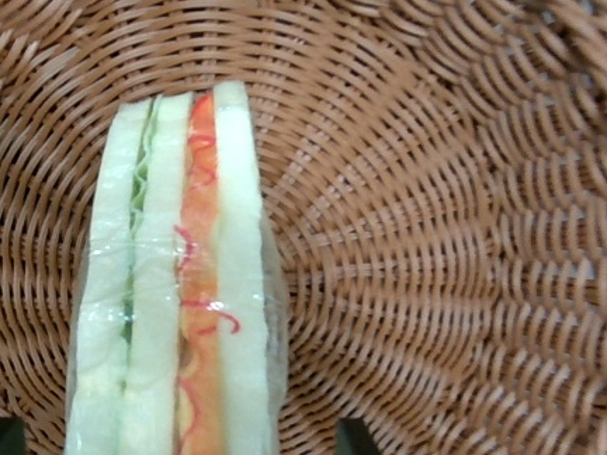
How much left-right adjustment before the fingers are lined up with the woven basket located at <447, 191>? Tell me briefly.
Probably 9.6 cm to the right.
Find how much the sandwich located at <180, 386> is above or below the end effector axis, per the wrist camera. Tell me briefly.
2.6 cm up in the tool frame.
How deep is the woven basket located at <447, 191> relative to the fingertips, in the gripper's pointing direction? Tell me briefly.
Approx. 5.2 cm.
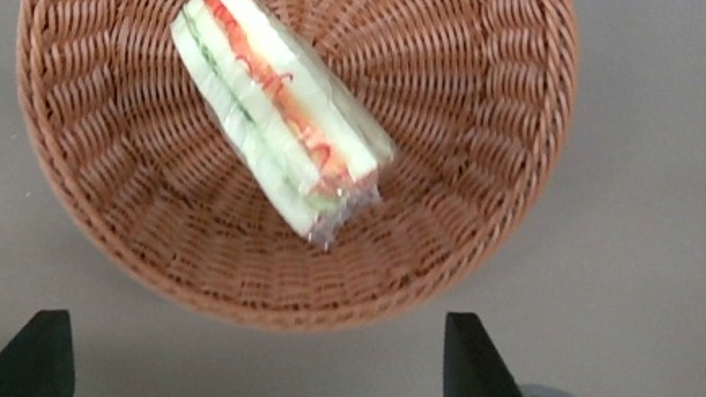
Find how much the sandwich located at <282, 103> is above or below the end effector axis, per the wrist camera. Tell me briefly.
3.8 cm up in the tool frame.
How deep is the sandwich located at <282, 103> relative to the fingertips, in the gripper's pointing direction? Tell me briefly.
Approx. 13.2 cm.
